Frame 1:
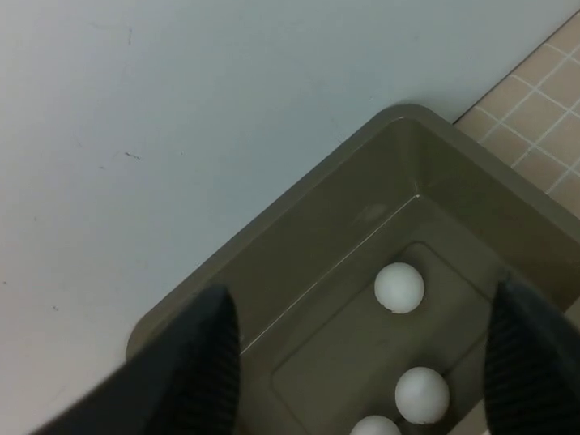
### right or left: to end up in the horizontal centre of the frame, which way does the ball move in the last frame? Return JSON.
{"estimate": "left"}

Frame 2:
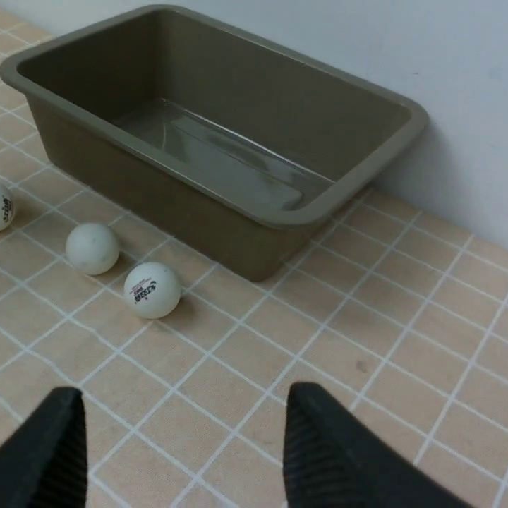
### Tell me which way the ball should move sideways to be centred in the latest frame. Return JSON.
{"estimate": "right"}

